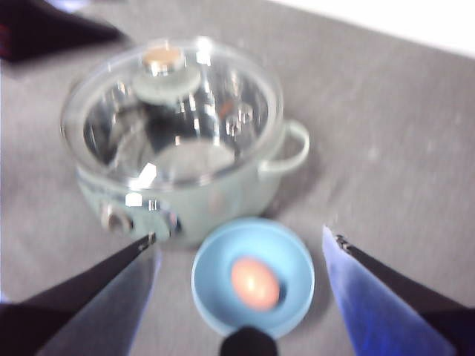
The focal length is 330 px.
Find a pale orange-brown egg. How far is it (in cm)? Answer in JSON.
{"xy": [254, 282], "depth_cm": 34.3}
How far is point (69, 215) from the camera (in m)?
0.443
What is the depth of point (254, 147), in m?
0.325
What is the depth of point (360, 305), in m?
0.103
